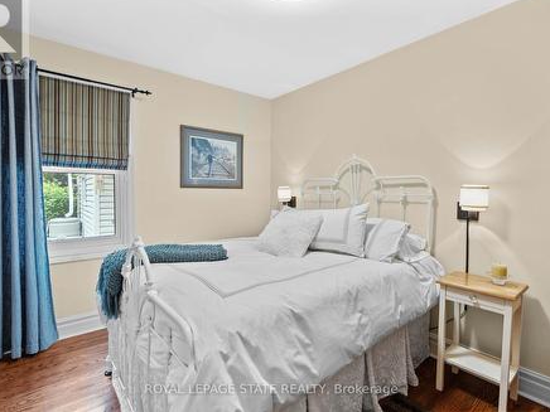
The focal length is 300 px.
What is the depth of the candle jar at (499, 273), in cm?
184.2
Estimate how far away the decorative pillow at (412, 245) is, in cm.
222.7
